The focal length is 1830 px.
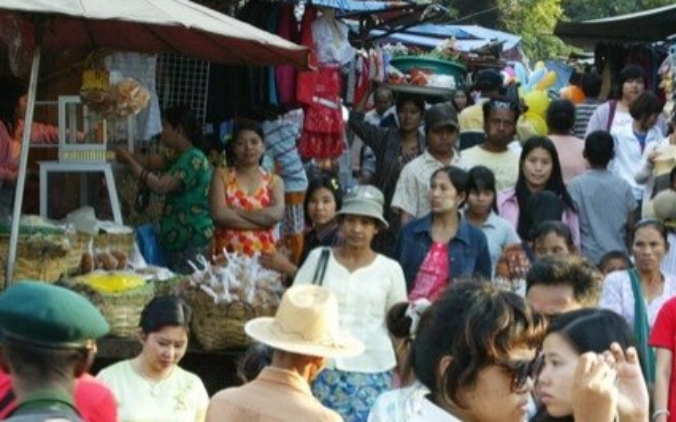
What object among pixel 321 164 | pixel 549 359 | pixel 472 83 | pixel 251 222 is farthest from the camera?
pixel 472 83

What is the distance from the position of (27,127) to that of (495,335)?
639 centimetres

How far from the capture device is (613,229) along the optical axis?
11.8m

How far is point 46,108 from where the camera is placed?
1249 centimetres

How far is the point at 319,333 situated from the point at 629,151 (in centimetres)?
817

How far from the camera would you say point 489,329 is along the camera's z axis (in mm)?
4132

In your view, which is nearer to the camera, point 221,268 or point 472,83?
point 221,268

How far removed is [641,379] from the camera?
417 centimetres

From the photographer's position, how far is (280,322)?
6409mm

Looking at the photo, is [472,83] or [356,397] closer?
[356,397]

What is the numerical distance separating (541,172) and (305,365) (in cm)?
582

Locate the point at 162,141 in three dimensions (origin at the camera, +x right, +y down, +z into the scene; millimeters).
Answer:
(-1231, -484, 12945)

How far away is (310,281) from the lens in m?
10.0

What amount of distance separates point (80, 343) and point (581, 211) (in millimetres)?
7884

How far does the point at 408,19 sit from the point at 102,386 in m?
12.8

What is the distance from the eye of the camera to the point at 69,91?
12705 mm

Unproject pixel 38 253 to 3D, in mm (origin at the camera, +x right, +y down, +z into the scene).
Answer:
(-1669, 236, 10294)

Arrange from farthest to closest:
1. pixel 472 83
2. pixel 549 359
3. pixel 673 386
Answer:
pixel 472 83, pixel 673 386, pixel 549 359

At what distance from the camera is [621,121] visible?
1472 cm

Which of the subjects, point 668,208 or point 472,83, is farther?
point 472,83

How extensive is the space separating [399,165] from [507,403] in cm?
1007

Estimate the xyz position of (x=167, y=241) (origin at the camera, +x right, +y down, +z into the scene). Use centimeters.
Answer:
(-112, 20, 1211)

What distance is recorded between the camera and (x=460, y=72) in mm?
18676
